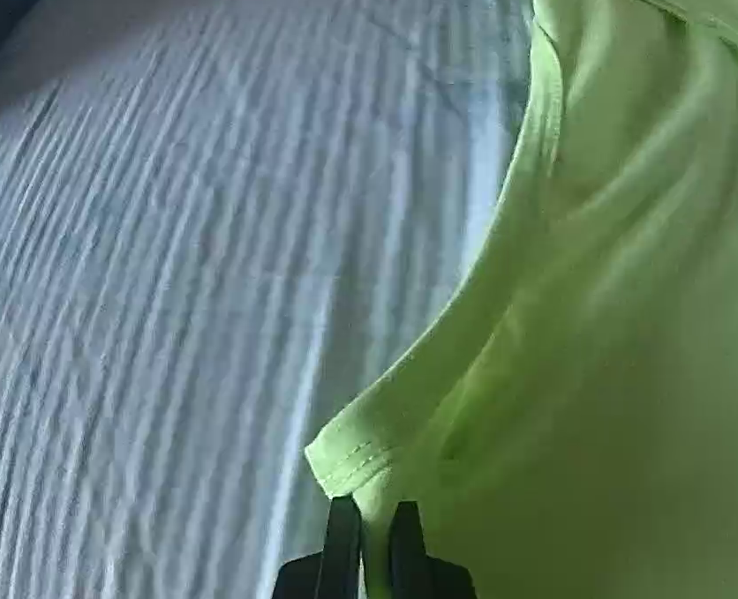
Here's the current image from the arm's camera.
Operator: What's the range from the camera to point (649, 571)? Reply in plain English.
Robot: The image puts point (649, 571) at a depth of 11.6 centimeters.
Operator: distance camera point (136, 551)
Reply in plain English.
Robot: Point (136, 551) sits 12.3 centimeters from the camera.
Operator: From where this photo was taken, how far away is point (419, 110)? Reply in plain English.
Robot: Point (419, 110) lies at roughly 17.6 centimeters from the camera.
